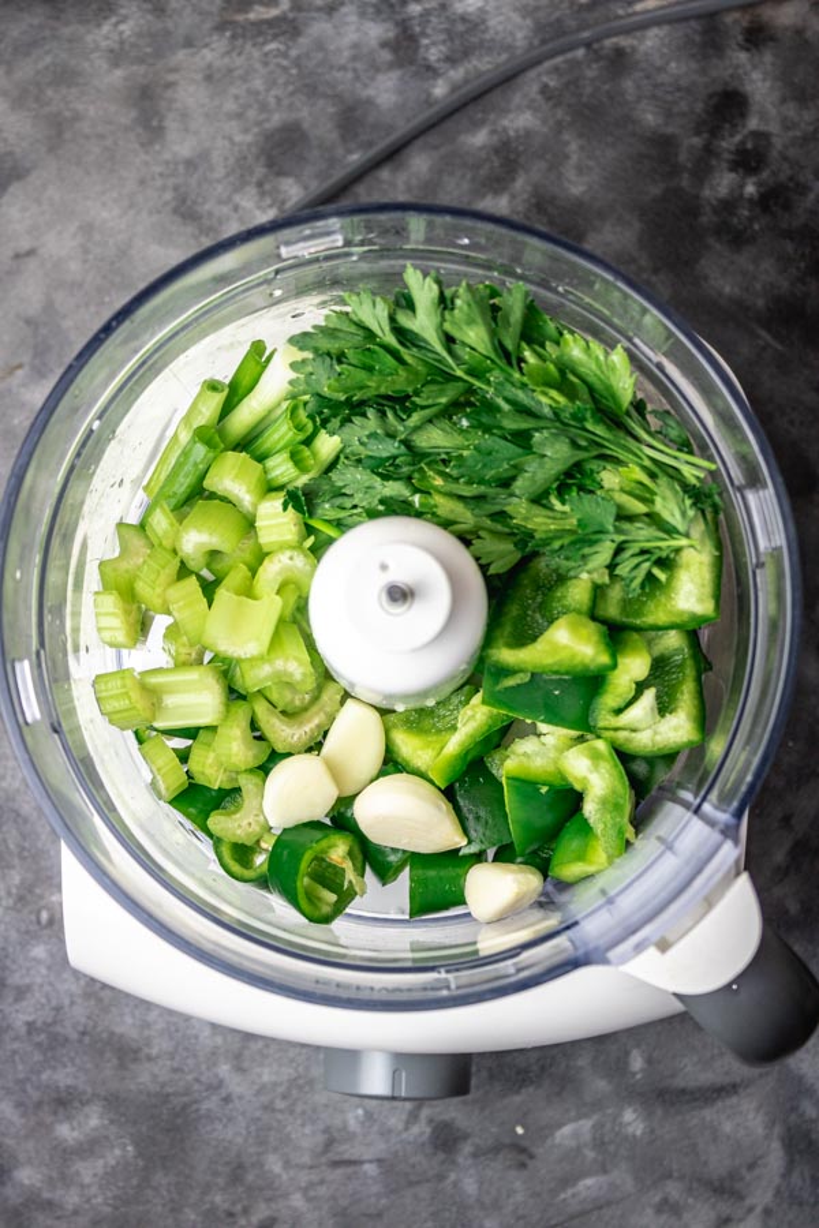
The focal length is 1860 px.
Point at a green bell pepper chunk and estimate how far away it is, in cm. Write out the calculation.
Pixel: (672, 591)
Edge pixels: (616, 625), (721, 554)
Apparent size = √((721 - 616)² + (625 - 554)²) = 127 px
Actual size ≈ 3.1 cm
Depth = focal length × actual size / apparent size = 1860 × 3.1 / 127 = 45.4 cm
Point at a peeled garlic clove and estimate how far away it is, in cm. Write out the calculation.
Pixel: (407, 815)
Edge pixels: (356, 797), (466, 838)
Apparent size = √((466 - 356)² + (838 - 797)²) = 117 px
Actual size ≈ 3.0 cm
Depth = focal length × actual size / apparent size = 1860 × 3.0 / 117 = 47.7 cm
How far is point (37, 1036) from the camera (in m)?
0.58
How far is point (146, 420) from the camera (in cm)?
50.1
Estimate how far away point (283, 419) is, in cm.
48.7
